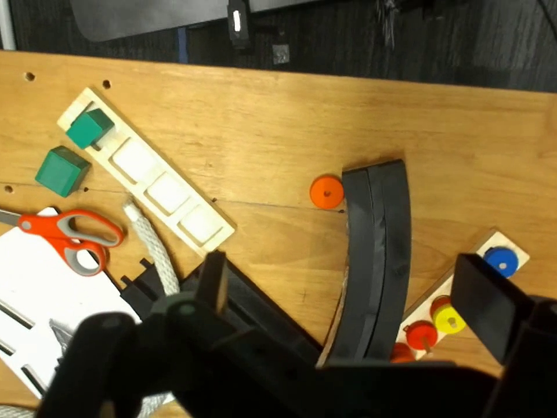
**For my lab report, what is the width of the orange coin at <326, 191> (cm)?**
The orange coin at <326, 191>: about 3.8 cm.

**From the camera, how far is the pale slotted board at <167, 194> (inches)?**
Roughly 19.0 in.

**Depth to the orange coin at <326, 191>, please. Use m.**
It's roughly 0.472 m from the lens.

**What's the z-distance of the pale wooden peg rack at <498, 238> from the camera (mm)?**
It's 483 mm away.

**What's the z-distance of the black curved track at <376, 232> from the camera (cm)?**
Roughly 45.5 cm from the viewpoint.

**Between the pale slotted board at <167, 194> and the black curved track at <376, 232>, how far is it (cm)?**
My estimate is 23.5 cm.

